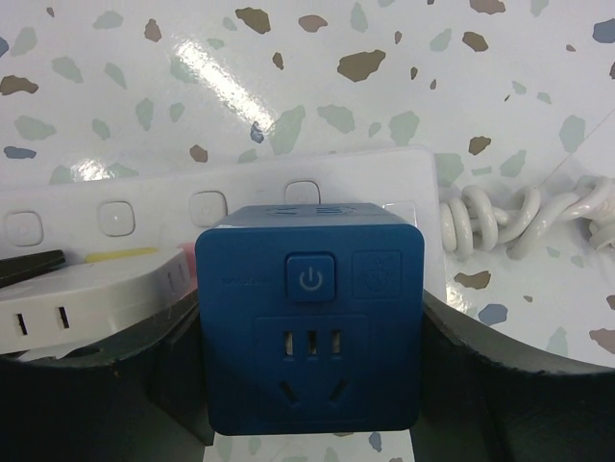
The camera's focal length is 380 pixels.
distance from camera to pixel (126, 437)? In cm, please. Return JSON. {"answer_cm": 6.8}
what depth is pixel (285, 196) at
In cm, please. Return JSON. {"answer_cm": 17.6}
Work out how far pixel (186, 437) is from the camera's viewpoint. In cm, please. Return JSON. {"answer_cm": 9.5}
Is pixel (397, 238) nearer the camera than pixel (258, 63), or is it the reverse? Return JSON. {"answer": "pixel (397, 238)"}
